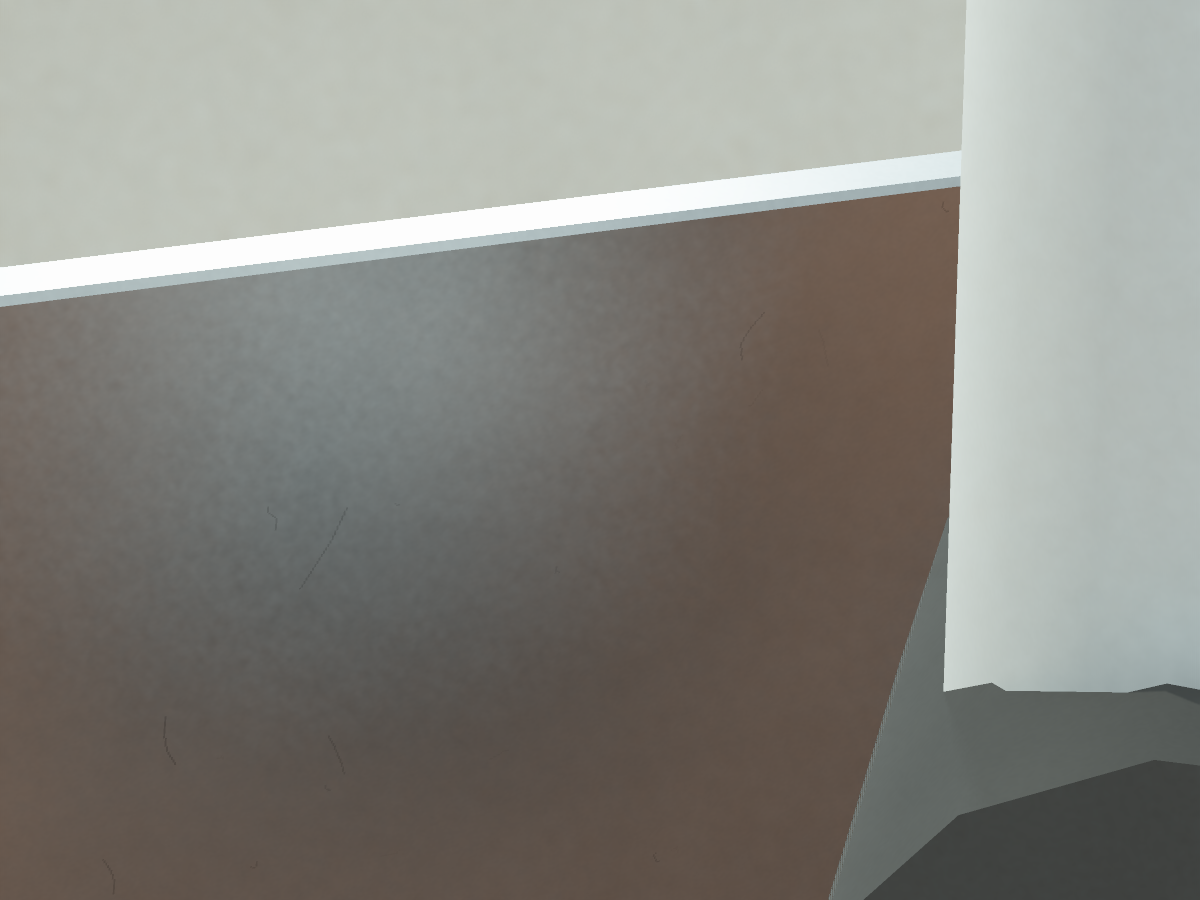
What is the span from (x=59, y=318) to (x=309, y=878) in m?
0.116

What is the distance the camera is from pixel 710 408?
544 millimetres

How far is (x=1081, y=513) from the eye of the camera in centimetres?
39.2

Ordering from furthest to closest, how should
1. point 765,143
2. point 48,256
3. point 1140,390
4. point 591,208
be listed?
point 765,143
point 48,256
point 591,208
point 1140,390

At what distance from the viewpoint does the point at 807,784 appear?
60.1 centimetres

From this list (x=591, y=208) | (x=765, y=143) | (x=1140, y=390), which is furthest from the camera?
(x=765, y=143)

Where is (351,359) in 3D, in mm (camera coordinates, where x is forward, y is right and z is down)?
(513, -33, -12)

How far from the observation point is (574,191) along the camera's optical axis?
1255 mm

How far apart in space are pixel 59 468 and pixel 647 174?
2.524 ft

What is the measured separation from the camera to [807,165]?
129.0 centimetres

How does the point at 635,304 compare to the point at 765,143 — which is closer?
the point at 635,304

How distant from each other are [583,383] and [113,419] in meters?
0.067

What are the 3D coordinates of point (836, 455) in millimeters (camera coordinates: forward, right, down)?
(559, 34, 1)

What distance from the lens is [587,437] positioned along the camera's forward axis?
0.538 metres

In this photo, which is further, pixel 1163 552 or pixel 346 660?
pixel 346 660

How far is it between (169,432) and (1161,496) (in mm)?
168

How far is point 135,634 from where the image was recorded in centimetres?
52.8

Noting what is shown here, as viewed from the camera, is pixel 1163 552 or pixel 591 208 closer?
pixel 1163 552

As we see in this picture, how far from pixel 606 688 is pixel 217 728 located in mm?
61

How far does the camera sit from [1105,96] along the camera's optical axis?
373 mm

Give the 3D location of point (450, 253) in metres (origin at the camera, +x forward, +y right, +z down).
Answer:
(0.509, -0.020, -0.026)

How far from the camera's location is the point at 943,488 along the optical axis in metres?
0.572

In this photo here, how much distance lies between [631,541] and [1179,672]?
0.171 m
